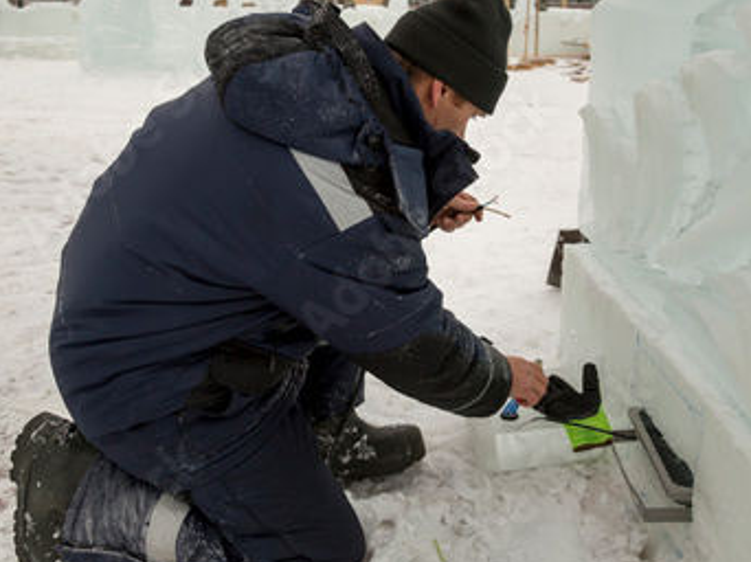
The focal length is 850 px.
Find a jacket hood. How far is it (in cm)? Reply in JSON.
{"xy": [334, 106], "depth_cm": 131.5}
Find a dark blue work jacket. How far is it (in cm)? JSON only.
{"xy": [266, 238], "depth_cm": 133.4}
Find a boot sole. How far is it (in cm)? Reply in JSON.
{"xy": [23, 523], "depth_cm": 154.0}
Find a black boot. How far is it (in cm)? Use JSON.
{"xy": [47, 495], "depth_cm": 155.3}
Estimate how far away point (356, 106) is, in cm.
133.8
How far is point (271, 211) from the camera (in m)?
1.325
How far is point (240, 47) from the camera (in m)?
1.326
